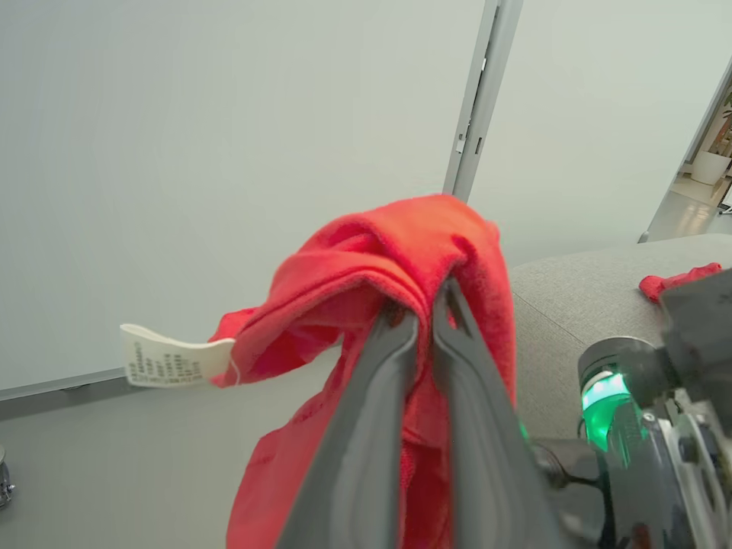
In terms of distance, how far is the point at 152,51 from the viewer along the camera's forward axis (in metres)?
0.453

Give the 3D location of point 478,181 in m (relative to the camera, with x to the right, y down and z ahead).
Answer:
(0.247, -0.206, 0.788)

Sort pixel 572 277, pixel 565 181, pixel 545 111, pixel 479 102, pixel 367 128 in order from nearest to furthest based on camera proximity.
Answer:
pixel 572 277 → pixel 367 128 → pixel 479 102 → pixel 545 111 → pixel 565 181

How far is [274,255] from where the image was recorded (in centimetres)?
66.5

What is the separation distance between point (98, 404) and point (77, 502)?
0.173 meters

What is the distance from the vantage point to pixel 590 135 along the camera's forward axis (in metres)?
0.866

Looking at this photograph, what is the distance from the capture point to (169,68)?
469 mm

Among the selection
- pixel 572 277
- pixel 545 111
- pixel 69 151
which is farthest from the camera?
pixel 545 111

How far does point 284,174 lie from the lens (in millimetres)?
600

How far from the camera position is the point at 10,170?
45.7 cm

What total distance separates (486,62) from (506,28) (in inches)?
2.57

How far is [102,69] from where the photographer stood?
443 mm

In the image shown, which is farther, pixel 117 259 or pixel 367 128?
pixel 367 128

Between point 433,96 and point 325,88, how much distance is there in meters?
0.201

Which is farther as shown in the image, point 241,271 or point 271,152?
point 241,271

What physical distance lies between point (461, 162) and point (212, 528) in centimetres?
74.1

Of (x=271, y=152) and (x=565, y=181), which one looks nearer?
(x=271, y=152)

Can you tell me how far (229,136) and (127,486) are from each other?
518 millimetres

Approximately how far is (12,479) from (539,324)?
2.513ft

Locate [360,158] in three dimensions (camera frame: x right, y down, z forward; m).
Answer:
(-0.008, -0.201, 0.642)

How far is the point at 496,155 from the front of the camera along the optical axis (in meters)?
0.771

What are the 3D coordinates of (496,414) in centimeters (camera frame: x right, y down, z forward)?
(2.2, 2.4, 6.1)

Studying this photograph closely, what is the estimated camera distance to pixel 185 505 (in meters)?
0.553
